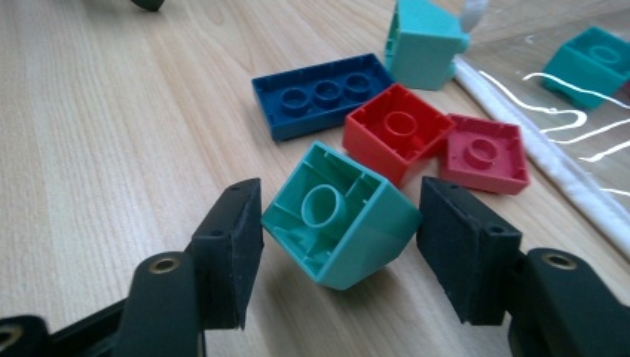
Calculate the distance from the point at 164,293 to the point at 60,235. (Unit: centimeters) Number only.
9

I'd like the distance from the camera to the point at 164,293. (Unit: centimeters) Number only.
6

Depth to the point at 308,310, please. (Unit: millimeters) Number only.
109

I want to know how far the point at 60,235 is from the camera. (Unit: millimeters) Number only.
120

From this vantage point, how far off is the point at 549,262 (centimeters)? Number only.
6

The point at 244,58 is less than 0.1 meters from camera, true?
No.

